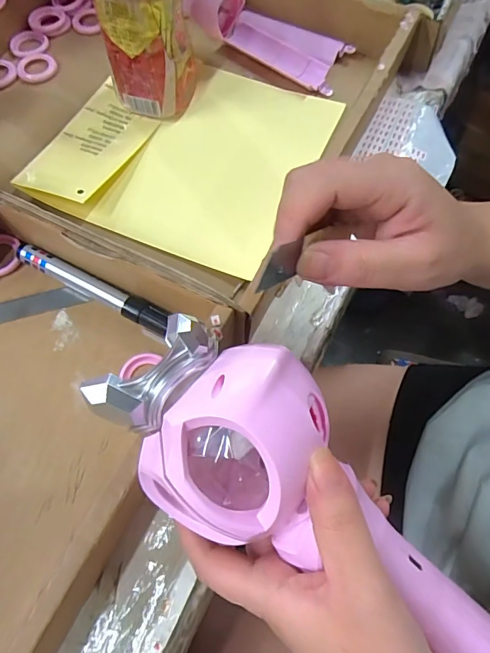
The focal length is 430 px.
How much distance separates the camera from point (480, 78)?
757 millimetres

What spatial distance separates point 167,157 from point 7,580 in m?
0.327

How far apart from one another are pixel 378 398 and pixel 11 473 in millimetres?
319

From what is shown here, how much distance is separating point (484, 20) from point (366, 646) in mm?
601

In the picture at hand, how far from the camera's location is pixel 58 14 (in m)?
0.449

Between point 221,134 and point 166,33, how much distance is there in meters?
0.087

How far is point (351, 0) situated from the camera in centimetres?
40.2

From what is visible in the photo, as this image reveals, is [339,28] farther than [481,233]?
Yes

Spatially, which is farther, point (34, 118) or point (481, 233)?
point (34, 118)

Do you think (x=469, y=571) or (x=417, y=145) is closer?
(x=469, y=571)

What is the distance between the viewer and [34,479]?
0.275 metres

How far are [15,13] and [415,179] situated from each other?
18.00 inches

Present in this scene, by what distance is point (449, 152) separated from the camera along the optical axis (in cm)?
39.9

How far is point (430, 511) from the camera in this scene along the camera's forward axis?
1.158 ft

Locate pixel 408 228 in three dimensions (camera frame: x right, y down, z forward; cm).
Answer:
(7.3, -4.4, 19.2)

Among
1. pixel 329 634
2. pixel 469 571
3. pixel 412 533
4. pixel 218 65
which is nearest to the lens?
pixel 329 634

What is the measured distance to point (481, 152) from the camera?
76.5 cm

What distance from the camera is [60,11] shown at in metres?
0.447

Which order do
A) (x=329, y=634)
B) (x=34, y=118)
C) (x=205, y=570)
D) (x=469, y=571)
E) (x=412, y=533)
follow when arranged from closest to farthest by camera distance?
(x=329, y=634) → (x=205, y=570) → (x=469, y=571) → (x=412, y=533) → (x=34, y=118)

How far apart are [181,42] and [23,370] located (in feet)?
0.969

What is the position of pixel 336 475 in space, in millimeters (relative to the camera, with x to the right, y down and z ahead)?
(39, 63, 180)

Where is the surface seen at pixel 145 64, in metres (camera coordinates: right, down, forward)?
(-0.080, -0.210, 0.344)

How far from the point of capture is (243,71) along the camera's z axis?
1.419 feet
